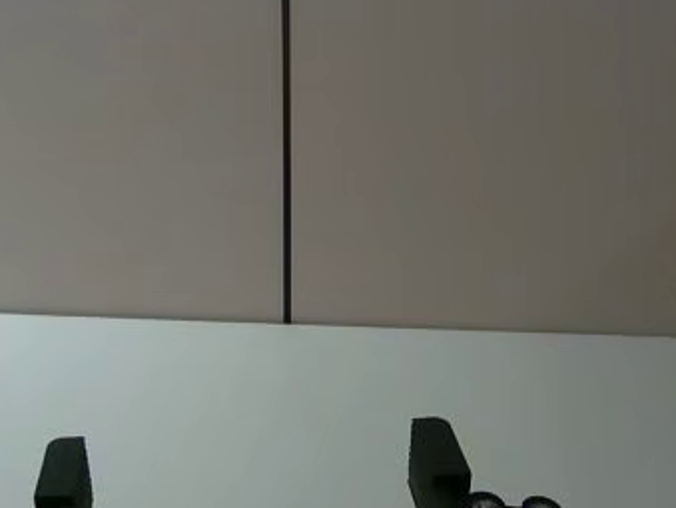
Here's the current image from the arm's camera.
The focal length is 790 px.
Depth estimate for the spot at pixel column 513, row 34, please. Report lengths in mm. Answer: 408 mm
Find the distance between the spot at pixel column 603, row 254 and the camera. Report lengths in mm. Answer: 477 mm
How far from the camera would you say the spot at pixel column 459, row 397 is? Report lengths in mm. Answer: 455 mm
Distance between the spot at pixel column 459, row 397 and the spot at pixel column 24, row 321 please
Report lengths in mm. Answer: 274 mm
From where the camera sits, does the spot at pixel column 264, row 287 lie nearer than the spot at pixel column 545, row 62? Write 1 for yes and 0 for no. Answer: 0
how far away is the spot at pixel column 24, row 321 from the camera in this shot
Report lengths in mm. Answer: 491 mm
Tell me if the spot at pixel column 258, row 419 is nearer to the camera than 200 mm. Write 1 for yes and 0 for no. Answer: 0
